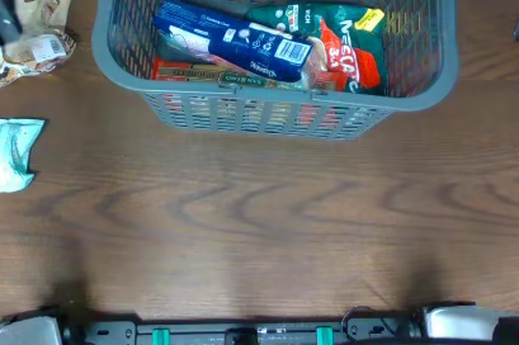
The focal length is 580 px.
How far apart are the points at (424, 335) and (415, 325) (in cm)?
1.9
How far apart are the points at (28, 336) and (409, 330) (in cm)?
44.3
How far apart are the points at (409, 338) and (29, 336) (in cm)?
44.4
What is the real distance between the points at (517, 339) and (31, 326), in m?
0.49
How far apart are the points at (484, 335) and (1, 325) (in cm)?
52.1
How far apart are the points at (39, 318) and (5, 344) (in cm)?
9.0
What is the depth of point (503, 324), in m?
0.47
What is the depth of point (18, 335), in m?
0.61
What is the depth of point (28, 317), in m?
0.68
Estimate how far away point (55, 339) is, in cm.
66.5
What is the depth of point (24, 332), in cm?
62.4
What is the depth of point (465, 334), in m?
0.60
